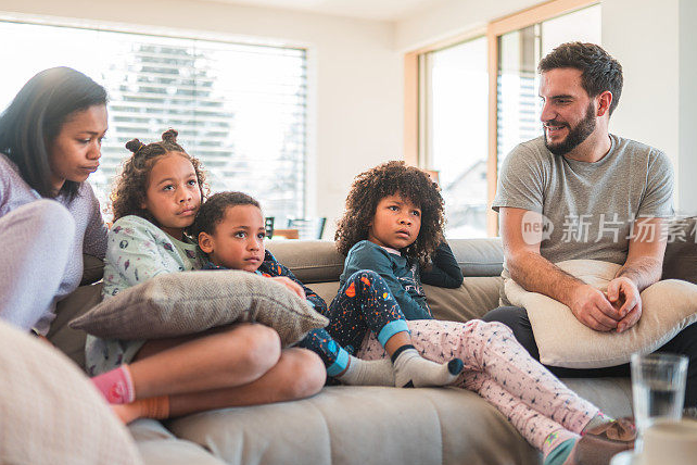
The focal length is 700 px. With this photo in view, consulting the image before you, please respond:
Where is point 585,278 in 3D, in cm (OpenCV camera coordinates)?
(65, 13, 195)

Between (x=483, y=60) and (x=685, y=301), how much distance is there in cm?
429

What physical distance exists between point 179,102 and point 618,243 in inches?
173

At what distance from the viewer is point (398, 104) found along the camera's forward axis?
6.41 meters

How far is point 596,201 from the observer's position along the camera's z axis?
213 cm

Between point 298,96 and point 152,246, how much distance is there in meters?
4.73

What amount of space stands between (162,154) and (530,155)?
42.5 inches

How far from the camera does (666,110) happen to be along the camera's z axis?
3677 millimetres

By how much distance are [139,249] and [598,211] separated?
1345mm

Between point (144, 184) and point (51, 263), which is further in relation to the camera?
point (144, 184)

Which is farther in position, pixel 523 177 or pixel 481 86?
pixel 481 86

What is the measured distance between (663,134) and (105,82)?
4.08 m

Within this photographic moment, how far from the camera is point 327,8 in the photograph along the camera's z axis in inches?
233

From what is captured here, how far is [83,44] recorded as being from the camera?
17.7 ft

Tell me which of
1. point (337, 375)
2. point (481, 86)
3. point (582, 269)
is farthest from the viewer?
point (481, 86)

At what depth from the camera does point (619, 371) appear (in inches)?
71.3

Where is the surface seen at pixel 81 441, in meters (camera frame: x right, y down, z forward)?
(-0.28, 0.22, 0.72)

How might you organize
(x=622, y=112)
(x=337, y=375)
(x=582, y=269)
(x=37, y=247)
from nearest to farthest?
(x=37, y=247) < (x=337, y=375) < (x=582, y=269) < (x=622, y=112)

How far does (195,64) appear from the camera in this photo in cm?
579

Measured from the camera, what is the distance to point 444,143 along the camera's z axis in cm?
616

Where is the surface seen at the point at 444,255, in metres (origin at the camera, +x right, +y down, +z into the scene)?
(0.31, 0.08, 2.28)

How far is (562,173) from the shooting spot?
215 cm

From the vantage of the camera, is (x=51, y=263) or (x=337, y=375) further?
(x=337, y=375)
